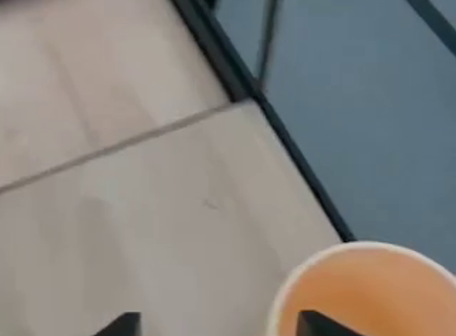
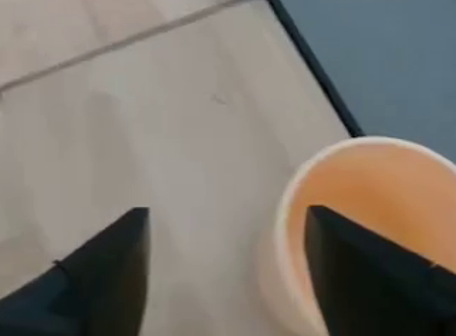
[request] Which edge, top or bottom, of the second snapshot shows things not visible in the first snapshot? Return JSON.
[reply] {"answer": "bottom"}
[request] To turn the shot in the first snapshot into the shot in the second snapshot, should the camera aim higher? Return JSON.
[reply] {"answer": "no"}
